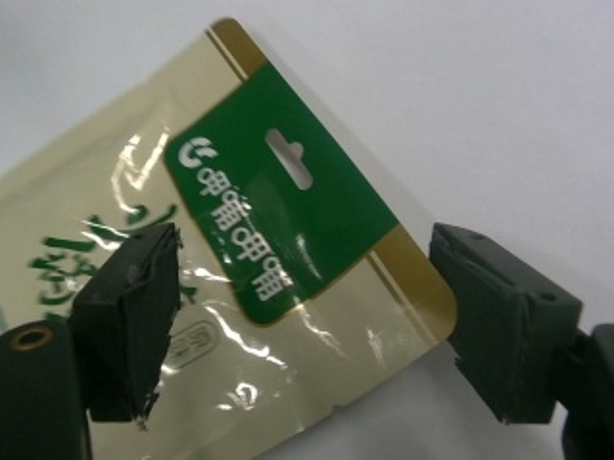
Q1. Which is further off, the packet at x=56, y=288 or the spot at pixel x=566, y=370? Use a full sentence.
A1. Between the packet at x=56, y=288 and the spot at pixel x=566, y=370, the one lying at greater depth is the packet at x=56, y=288.

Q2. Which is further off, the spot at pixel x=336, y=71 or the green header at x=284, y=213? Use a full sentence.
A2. Between the spot at pixel x=336, y=71 and the green header at x=284, y=213, the one lying at greater depth is the spot at pixel x=336, y=71.

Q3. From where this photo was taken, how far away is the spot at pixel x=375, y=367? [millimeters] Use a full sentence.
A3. Looking through the camera, the spot at pixel x=375, y=367 is about 102 mm away.

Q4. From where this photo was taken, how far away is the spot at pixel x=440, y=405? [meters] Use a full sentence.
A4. The spot at pixel x=440, y=405 is at a depth of 0.110 m.

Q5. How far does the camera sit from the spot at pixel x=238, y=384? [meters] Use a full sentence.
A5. The spot at pixel x=238, y=384 appears at a camera distance of 0.108 m.

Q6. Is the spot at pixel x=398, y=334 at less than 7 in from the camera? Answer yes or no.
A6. yes

